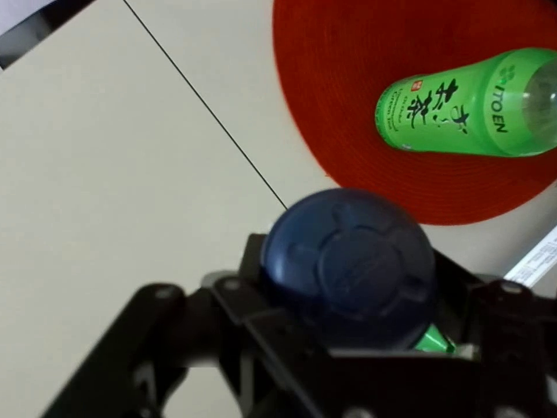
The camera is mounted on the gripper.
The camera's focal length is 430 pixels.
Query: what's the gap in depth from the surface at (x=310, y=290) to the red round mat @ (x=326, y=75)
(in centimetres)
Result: 25.6 cm
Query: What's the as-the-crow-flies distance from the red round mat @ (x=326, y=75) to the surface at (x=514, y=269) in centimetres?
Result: 26.1 cm
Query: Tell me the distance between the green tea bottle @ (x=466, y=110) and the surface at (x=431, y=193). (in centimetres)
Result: 16.2 cm
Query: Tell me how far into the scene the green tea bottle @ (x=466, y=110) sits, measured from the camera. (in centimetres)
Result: 27.3 cm
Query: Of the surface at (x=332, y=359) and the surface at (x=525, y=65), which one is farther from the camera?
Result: the surface at (x=525, y=65)
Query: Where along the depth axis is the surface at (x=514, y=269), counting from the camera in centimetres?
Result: 42.6 cm
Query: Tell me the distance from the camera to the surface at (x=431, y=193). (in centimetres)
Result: 42.5 cm
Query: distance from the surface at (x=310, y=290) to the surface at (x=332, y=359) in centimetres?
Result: 4.3 cm
